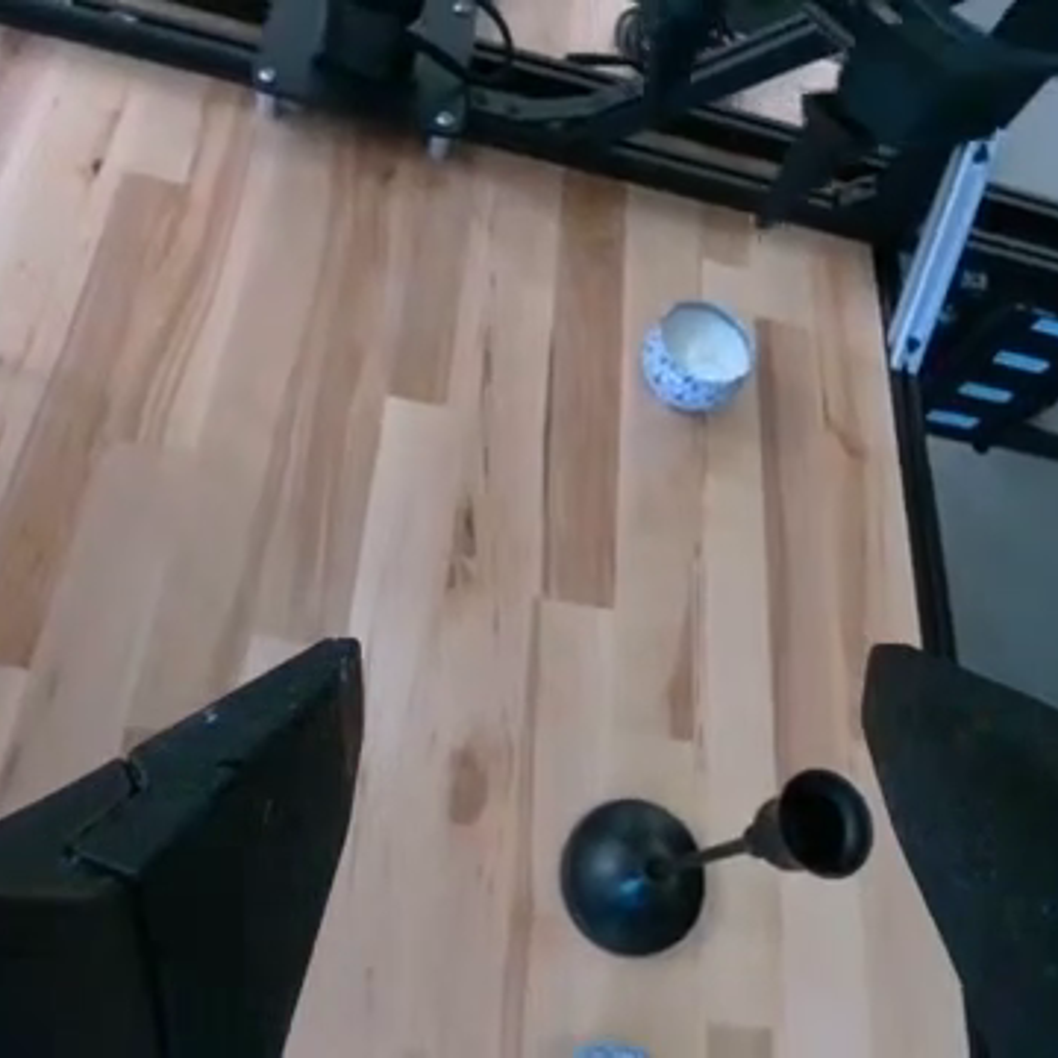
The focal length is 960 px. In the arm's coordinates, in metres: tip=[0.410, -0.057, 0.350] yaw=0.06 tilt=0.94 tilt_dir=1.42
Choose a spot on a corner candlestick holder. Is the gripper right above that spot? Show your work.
Corner candlestick holder: pixel (633, 862)
Going straight down, the gripper lands at: (333, 1015)
Gap right in the image ≈ 0.124 m
Gap up in the image ≈ 0.063 m
Image right, in the arm's axes = (cos(yaw), sin(yaw)) = (cos(0.06), sin(0.06)) = (0.998, 0.060)
Image up, in the arm's axes = (-sin(yaw), cos(yaw)) = (-0.060, 0.998)
Move = gap right × image right + gap up × image up = 0.124 × (0.998, 0.060) + 0.063 × (-0.060, 0.998) = (0.120, 0.070) m
Goal = tip + move = (0.410, -0.057) + (0.120, 0.070) = (0.530, 0.013) m
Length of the move = √(0.120² + 0.070²) = 0.139 m
Lined up (within 0.02 m)? 0.139 ≥ 0.02, so no
